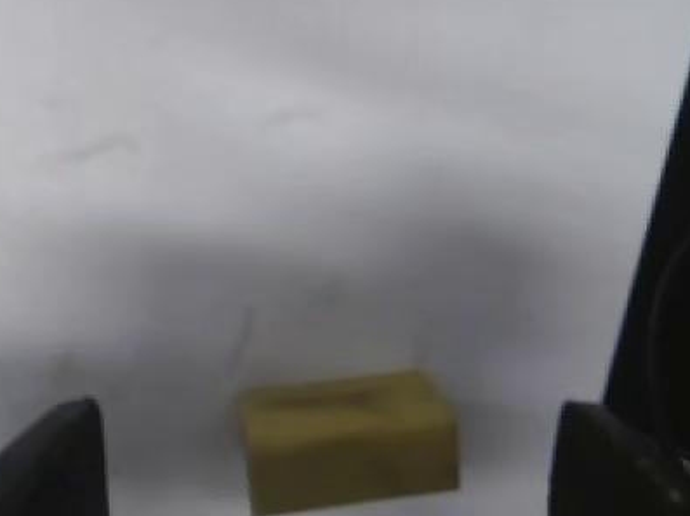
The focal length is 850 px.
(1) how far is the yellow eraser away from the gripper tips
Solution: About 1.1 cm.
